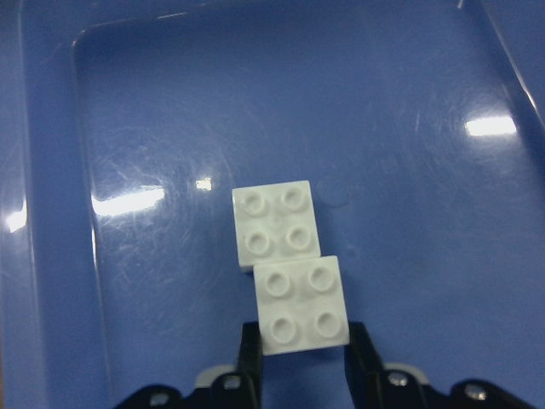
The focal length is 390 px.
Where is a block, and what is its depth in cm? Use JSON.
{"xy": [301, 310], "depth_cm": 14.4}
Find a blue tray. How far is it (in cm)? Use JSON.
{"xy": [145, 108], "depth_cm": 19.1}
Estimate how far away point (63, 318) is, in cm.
14.9
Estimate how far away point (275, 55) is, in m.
0.20
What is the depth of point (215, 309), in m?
0.16
